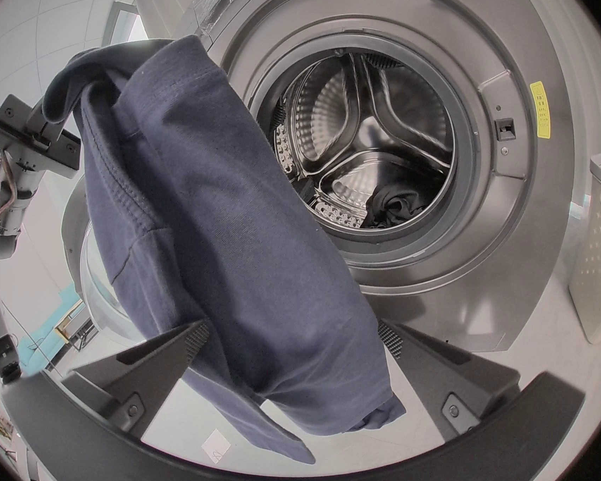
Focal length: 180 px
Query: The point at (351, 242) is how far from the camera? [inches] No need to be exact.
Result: 13in
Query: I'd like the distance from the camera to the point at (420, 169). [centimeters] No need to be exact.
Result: 40cm
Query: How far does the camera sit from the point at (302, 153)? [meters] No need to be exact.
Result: 0.55m
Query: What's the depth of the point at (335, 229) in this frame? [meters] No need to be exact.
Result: 0.36m
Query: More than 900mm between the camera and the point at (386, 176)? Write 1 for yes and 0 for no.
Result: 0
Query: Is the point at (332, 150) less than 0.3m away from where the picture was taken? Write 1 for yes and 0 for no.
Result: 0
